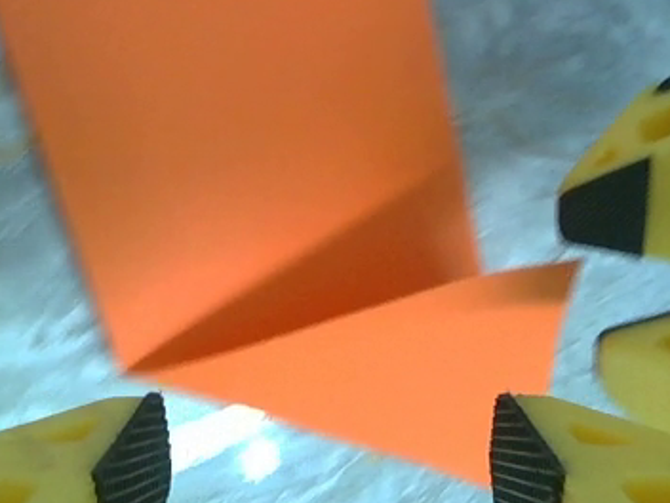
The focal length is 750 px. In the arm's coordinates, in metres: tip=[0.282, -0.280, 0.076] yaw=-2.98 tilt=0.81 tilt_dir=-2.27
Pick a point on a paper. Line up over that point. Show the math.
Paper: pixel (216, 40)
Going straight down, the gripper lands at: (131, 353)
Error right in the image ≈ 0.017 m
Error up in the image ≈ 0.060 m
Image right, in the arm's axes = (cos(yaw), sin(yaw)) = (cos(-2.98), sin(-2.98)) = (-0.987, -0.161)
Image up, in the arm's axes = (-sin(yaw), cos(yaw)) = (0.161, -0.987)
Move = error right × image right + error up × image up = 0.017 × (-0.987, -0.161) + 0.060 × (0.161, -0.987) = (-0.007, -0.062) m
Goal = tip + move = (0.282, -0.280) + (-0.007, -0.062) = (0.275, -0.342) m
Length of the move = √((-0.007)² + (-0.062)²) = 0.062 m
Lined up before moving (within 0.02 m)? 0.062 ≥ 0.02, so no
